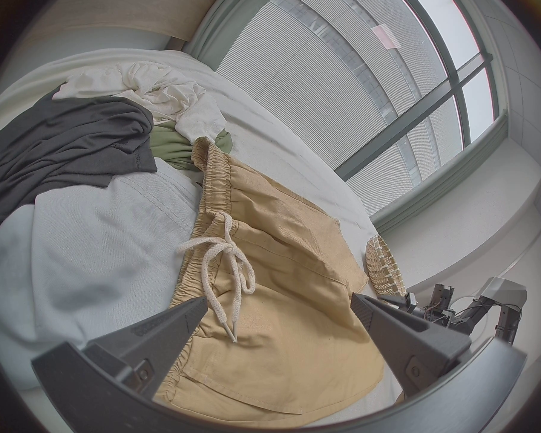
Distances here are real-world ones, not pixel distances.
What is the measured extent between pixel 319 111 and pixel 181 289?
1320mm

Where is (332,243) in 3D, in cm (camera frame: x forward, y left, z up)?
(39.3, -16.8, -7.3)

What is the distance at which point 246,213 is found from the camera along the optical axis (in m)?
0.176

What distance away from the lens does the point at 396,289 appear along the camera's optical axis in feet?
1.148

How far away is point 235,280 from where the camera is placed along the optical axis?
0.147 metres

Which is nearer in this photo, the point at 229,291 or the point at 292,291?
the point at 229,291

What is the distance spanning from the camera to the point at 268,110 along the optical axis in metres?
0.995

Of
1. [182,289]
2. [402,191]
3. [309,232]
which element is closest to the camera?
[182,289]

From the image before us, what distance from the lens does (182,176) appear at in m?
0.175

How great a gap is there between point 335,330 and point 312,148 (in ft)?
4.257

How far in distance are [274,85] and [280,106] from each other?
15.6cm

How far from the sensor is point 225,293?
145mm

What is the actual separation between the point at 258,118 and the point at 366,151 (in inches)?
43.15

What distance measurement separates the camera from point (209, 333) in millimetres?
112

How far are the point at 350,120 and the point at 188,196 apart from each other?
138.2 cm

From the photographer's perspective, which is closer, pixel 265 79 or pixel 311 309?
pixel 311 309

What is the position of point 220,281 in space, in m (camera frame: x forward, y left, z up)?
(0.143, 0.050, -0.064)

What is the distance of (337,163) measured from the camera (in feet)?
4.405

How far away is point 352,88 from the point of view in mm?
863

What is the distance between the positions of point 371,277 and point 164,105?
2.226 feet

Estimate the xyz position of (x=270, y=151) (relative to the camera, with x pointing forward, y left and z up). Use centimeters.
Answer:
(45.0, 0.2, 19.6)

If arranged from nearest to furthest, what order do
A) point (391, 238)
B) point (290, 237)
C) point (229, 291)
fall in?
point (229, 291)
point (290, 237)
point (391, 238)
